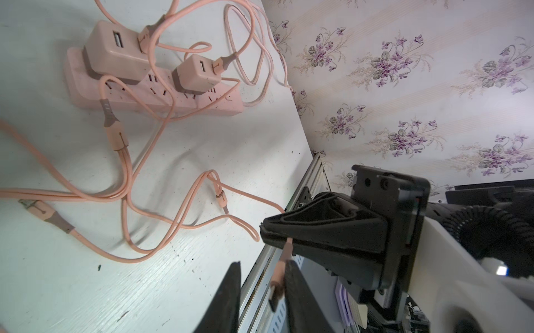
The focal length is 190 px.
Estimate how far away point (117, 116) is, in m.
0.204
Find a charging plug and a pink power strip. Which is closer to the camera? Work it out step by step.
Charging plug: at (114, 56), depth ≈ 14.9 cm
Pink power strip: at (151, 91), depth ≈ 21.1 cm
Comparison: 14.9 < 21.1
Answer: charging plug
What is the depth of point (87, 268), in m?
0.164
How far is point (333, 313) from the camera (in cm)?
59.5
